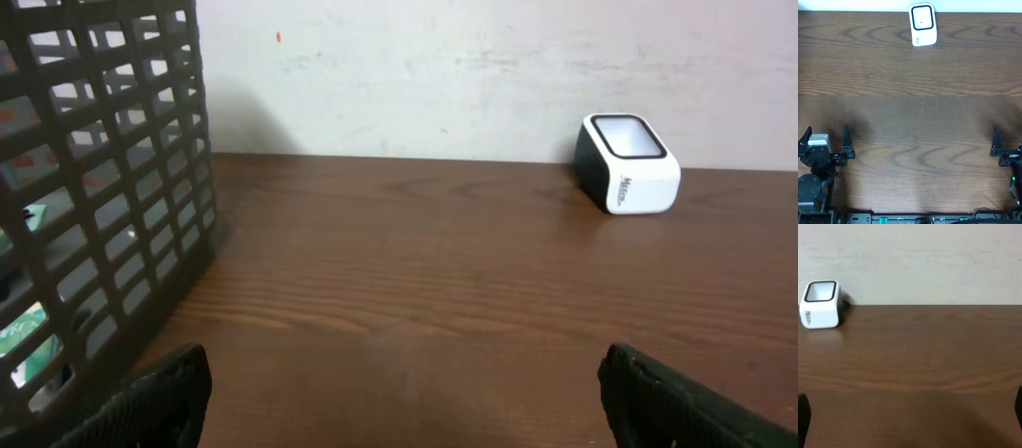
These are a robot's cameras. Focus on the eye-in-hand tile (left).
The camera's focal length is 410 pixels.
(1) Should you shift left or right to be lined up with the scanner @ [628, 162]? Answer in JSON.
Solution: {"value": "right"}
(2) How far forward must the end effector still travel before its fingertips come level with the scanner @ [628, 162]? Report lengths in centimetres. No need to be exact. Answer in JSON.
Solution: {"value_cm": 37}
